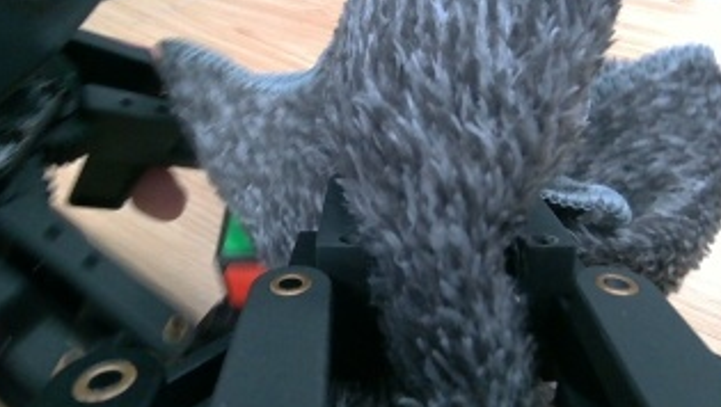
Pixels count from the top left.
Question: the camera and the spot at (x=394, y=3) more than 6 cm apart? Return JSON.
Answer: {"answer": true}

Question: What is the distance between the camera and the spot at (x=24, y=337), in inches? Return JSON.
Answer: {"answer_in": 4}

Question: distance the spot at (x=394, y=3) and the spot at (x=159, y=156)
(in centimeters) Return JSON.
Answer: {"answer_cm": 11}

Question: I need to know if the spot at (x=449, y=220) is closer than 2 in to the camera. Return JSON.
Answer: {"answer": false}

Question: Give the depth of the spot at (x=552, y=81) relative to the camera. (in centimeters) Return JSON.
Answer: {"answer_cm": 7}

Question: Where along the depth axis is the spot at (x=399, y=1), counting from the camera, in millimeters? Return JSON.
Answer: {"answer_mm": 72}

